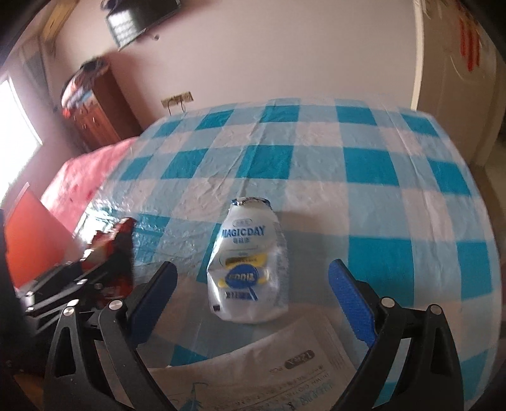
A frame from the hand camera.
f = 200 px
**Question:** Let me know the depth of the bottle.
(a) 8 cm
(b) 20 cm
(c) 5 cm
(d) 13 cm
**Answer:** (d) 13 cm

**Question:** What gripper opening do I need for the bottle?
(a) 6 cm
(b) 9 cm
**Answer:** (a) 6 cm

